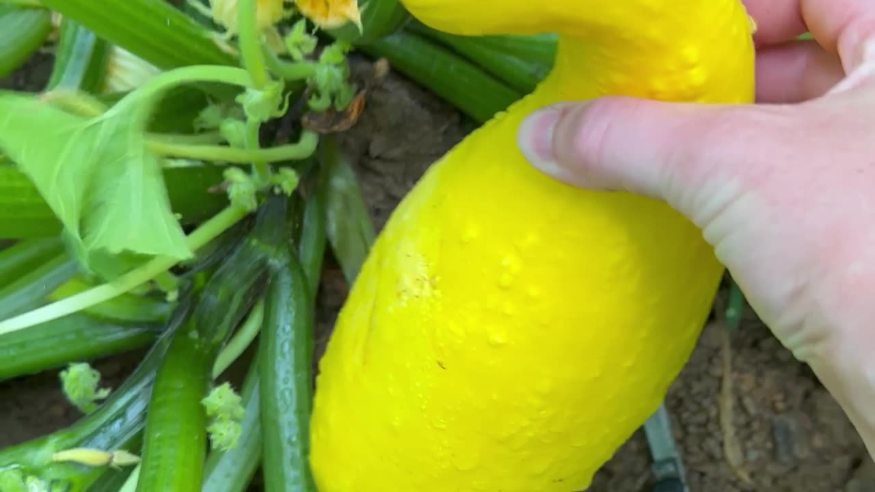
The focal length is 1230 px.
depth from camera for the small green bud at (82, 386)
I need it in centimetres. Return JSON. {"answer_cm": 41.0}
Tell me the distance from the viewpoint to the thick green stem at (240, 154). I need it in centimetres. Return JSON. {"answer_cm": 41.5}
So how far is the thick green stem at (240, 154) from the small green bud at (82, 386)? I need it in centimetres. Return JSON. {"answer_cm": 9.3}
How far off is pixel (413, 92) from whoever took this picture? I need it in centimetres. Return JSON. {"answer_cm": 55.1}
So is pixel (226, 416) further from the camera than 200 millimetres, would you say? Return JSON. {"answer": true}
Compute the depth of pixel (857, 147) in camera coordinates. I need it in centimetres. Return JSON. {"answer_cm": 32.9}
